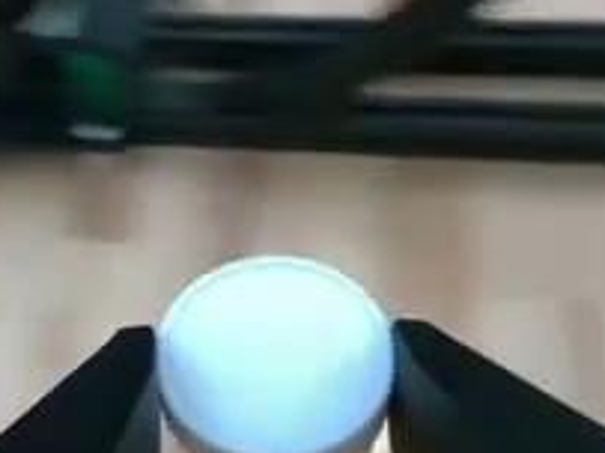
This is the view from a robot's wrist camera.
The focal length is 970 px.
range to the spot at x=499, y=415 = 8 centimeters
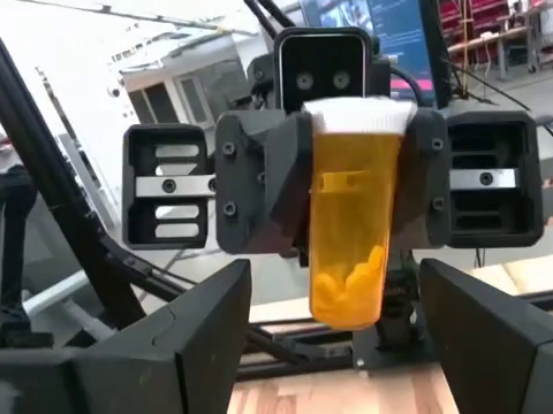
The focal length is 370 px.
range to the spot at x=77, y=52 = 354 centimeters
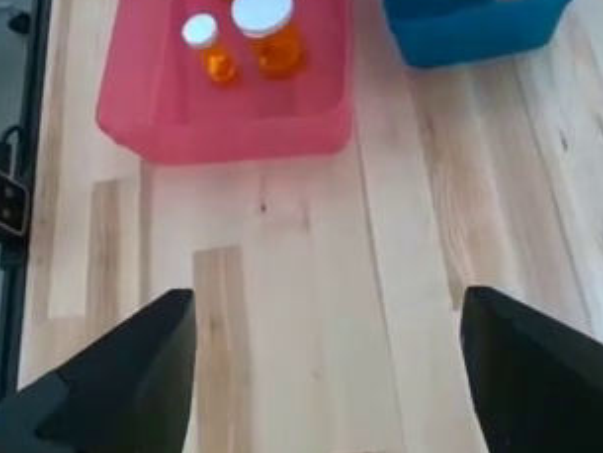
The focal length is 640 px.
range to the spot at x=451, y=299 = 43 centimeters
